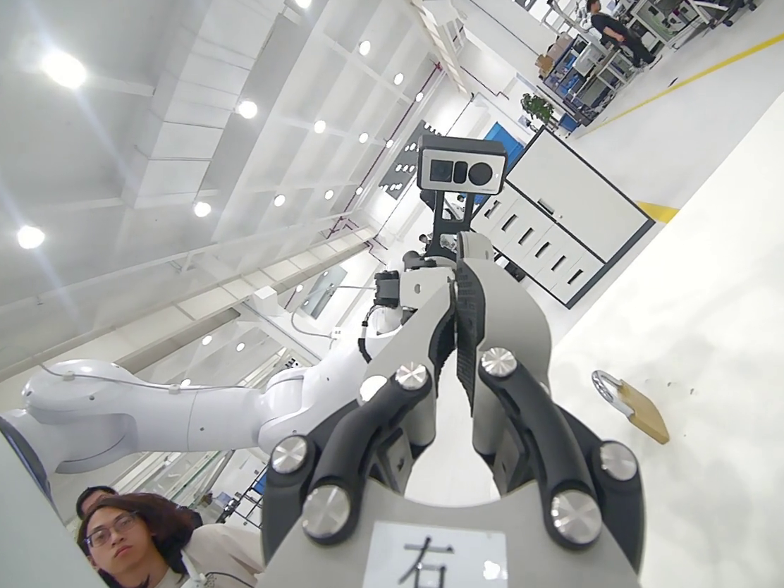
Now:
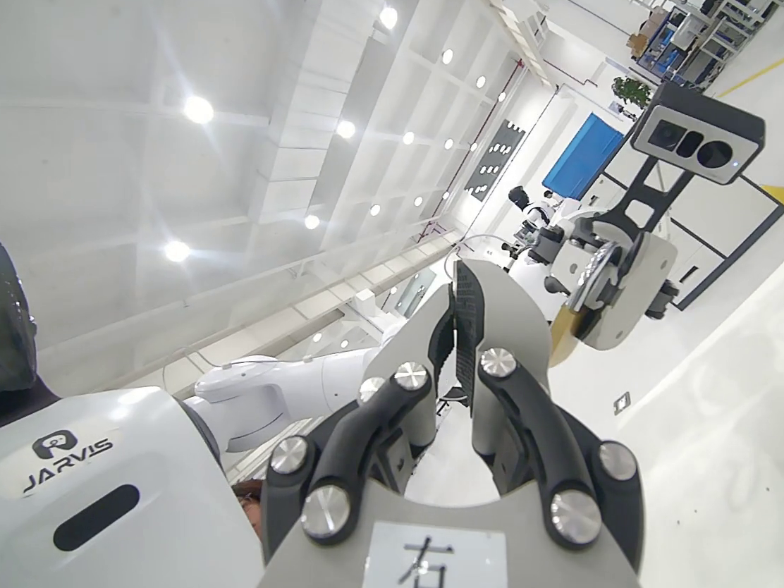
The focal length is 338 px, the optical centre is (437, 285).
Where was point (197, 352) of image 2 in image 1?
[52, 358]
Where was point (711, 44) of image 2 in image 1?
[606, 73]
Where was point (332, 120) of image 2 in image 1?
[231, 98]
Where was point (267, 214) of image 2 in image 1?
[146, 197]
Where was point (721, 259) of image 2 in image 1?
[601, 264]
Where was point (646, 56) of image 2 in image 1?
[551, 77]
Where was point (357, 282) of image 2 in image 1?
[256, 278]
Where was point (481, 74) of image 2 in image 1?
[399, 71]
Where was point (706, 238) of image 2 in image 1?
[589, 245]
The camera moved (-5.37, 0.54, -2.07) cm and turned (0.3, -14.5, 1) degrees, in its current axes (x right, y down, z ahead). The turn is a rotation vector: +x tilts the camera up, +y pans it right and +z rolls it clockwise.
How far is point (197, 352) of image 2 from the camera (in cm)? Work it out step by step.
In image 1: (52, 358)
Lens distortion: too large to triangulate
Depth by eye ≈ 428.2 cm
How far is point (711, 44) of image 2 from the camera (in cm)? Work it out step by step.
In image 1: (606, 73)
Lens distortion: too large to triangulate
Depth by eye ≈ 456.0 cm
